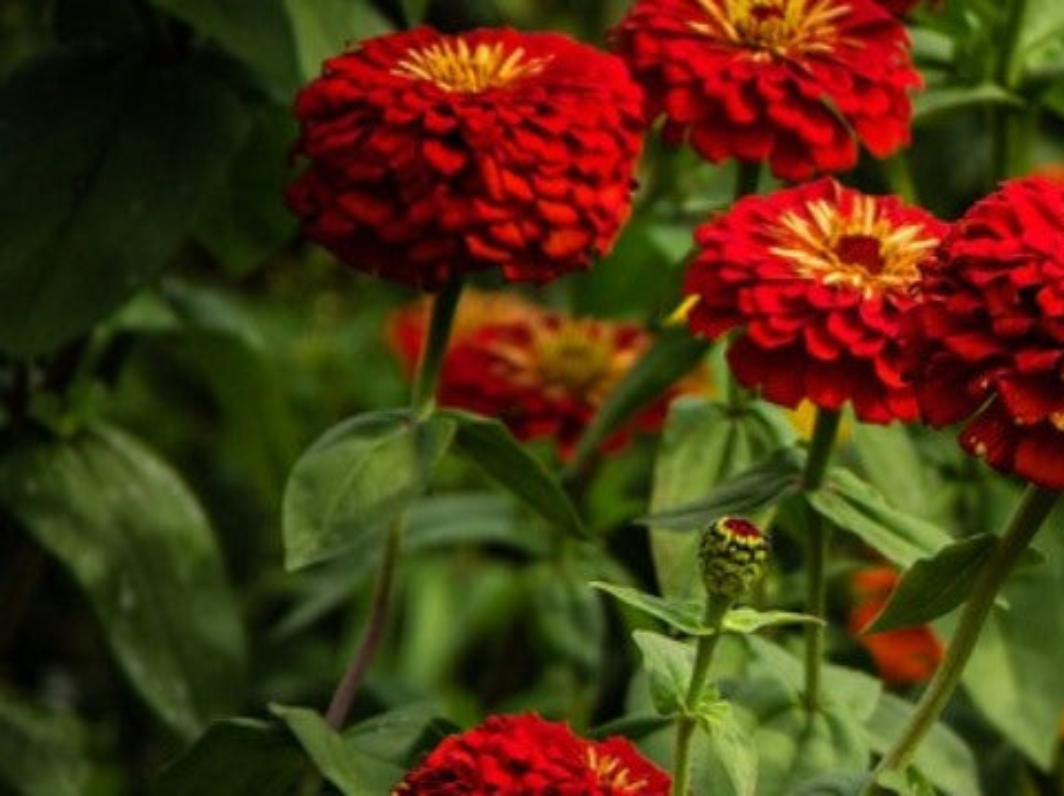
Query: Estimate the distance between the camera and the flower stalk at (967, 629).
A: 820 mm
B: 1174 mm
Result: A
